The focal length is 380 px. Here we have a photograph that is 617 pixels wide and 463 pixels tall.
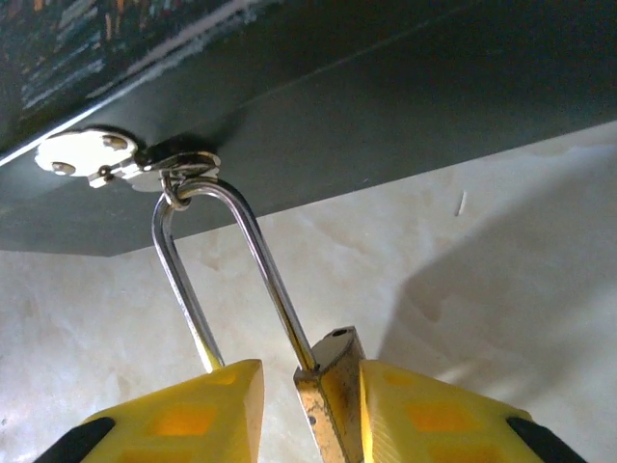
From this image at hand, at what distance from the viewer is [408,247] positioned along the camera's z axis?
118 millimetres

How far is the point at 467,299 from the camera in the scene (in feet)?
0.354

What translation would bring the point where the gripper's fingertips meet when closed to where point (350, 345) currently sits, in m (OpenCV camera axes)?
(0.011, -0.005, 0.011)

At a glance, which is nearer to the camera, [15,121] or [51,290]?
[15,121]

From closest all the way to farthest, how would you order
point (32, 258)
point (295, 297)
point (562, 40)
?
point (562, 40)
point (295, 297)
point (32, 258)

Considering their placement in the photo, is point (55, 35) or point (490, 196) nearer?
point (55, 35)

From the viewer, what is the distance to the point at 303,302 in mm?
133

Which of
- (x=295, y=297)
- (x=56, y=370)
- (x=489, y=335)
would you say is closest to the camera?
(x=489, y=335)

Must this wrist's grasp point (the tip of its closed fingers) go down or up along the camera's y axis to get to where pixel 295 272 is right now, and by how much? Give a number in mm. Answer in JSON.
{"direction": "up", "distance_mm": 22}

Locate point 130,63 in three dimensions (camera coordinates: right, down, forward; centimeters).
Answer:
(-2.6, -2.5, 5.4)

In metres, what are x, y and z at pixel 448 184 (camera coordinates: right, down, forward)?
(0.042, -0.015, 0.114)

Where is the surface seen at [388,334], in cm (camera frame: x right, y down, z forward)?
(2.5, 3.1, 11.8)

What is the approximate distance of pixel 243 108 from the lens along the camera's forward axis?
67 millimetres

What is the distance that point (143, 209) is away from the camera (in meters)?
0.117

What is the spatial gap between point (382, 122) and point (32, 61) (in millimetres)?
67

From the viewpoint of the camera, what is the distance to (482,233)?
0.108m

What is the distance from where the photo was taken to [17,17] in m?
0.074

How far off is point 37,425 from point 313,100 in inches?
9.43

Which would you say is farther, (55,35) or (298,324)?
(298,324)

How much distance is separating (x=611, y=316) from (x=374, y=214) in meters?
0.067

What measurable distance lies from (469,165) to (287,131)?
0.202 feet

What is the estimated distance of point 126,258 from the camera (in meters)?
0.183

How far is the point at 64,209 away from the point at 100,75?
0.065 metres

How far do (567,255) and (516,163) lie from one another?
0.028 metres

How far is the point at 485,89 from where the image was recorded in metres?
0.071

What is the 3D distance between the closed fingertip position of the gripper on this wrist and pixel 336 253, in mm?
47

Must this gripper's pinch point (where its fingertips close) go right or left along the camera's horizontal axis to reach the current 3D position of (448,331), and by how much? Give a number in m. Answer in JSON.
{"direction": "right", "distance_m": 0.040}
